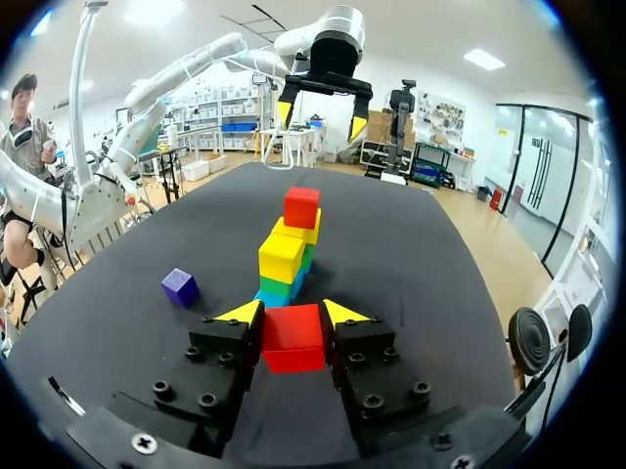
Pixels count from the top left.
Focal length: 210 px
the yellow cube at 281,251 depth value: 16.5 centimeters
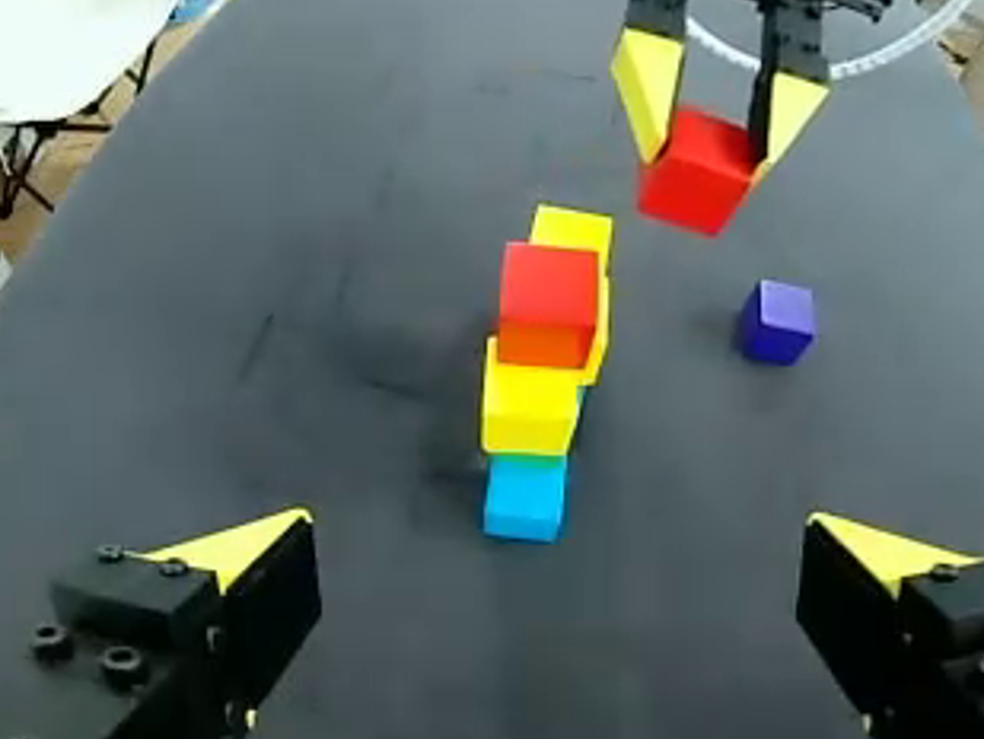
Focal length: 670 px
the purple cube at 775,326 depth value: 32.3 centimeters
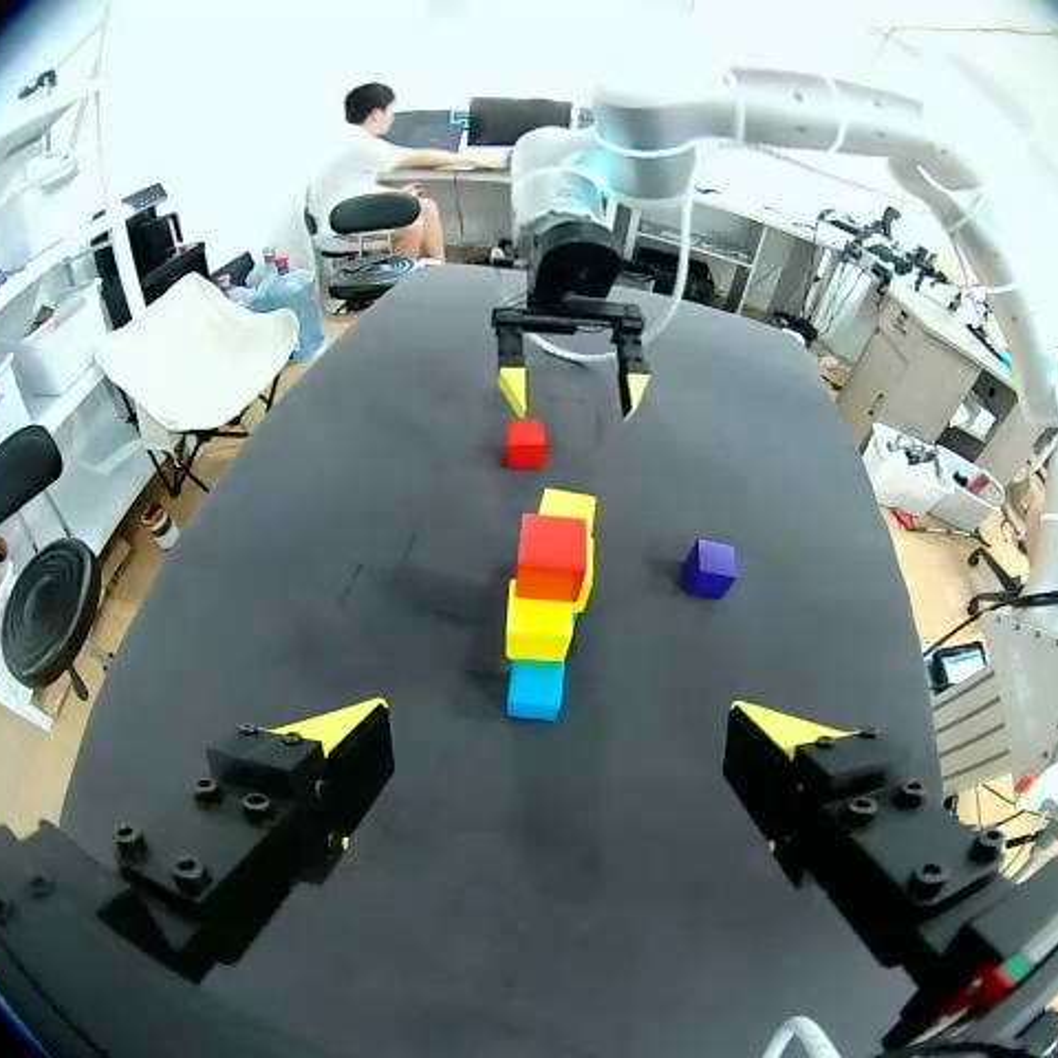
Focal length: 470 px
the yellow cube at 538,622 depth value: 21.6 centimeters
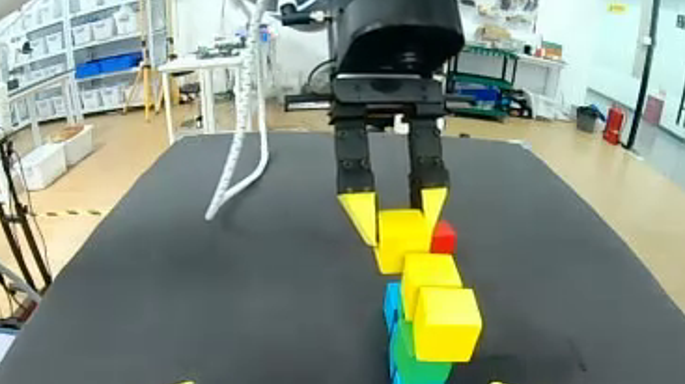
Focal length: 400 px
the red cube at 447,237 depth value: 37.7 centimeters
